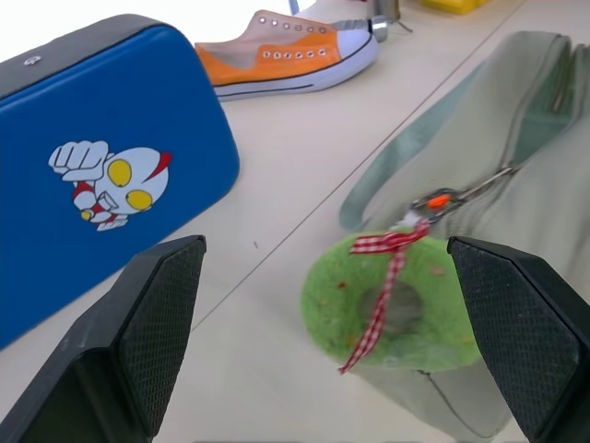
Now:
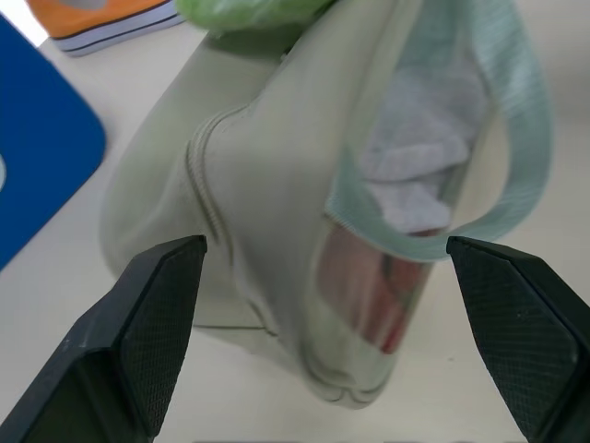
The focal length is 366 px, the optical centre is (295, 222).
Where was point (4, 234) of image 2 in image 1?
[146, 236]
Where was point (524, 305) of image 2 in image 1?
on the gripper
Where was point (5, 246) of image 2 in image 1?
[143, 246]
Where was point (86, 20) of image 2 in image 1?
[234, 76]
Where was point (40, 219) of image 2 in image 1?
[174, 229]
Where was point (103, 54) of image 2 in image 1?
[239, 104]
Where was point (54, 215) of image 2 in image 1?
[185, 229]
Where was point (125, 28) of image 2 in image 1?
[264, 87]
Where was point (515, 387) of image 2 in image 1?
on the gripper
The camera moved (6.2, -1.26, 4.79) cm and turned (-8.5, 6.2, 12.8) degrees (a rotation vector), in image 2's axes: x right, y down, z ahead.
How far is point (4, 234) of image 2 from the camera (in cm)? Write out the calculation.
Match in image 1: (146, 236)
Lens distortion: too large to triangulate
Estimated depth ≈ 31.8 cm
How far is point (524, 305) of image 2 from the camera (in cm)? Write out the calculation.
Match in image 1: it moves with the camera, so can't triangulate
Estimated depth ≈ 7.0 cm
